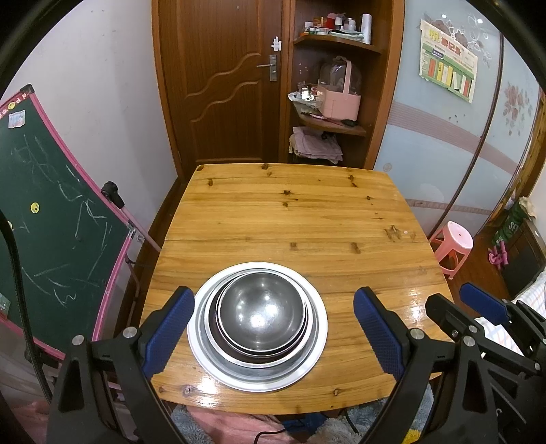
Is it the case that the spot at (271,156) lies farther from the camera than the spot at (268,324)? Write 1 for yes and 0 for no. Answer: 1
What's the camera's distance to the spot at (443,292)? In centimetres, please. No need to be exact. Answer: 35 cm.
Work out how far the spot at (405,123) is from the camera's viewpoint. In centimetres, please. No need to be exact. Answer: 71 cm.
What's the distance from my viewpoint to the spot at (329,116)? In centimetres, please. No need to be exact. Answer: 88 cm.
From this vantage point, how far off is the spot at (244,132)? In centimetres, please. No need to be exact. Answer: 141 cm.
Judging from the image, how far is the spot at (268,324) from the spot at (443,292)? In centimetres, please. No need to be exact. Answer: 41 cm.
